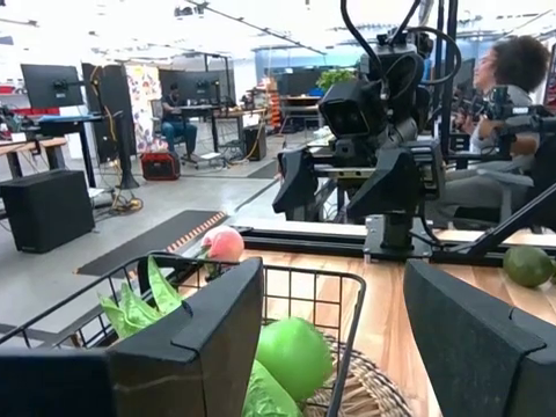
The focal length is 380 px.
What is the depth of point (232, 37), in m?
5.305
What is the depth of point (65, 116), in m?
3.727
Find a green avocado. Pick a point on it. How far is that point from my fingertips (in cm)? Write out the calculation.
Where the fingertips would meet: pixel (341, 277), depth ≈ 11.0 cm
Green avocado: pixel (529, 266), depth ≈ 61.3 cm
Forward = object depth - fingertip depth = 61.3 - 11.0 = 50.3 cm
Right of the fingertips ≈ 35.6 cm
Down from the fingertips ≈ 7.2 cm
Straight-line distance = sqrt(forward^2 + right^2 + down^2) = sqrt(50.3^2 + 35.6^2 + 7.2^2) = 62.0 cm
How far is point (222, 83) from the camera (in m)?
5.561
